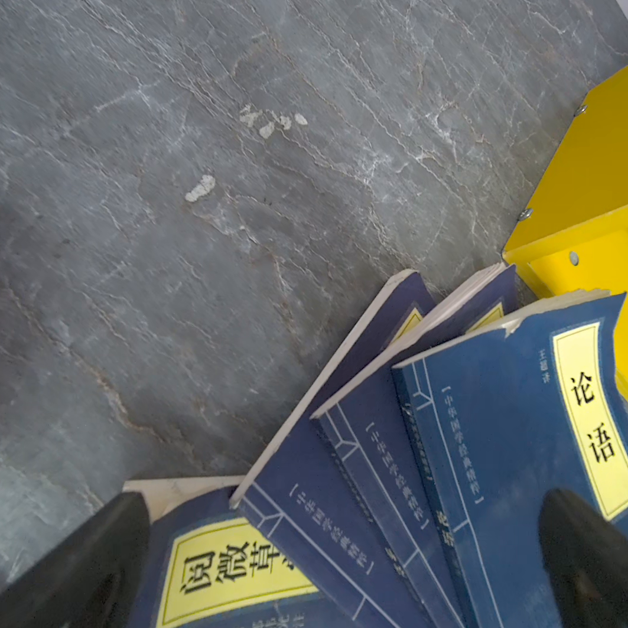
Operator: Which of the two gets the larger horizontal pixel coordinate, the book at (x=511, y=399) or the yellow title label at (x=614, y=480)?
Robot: The yellow title label
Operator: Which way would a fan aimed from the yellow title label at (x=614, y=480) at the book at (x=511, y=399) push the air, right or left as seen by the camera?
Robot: Left
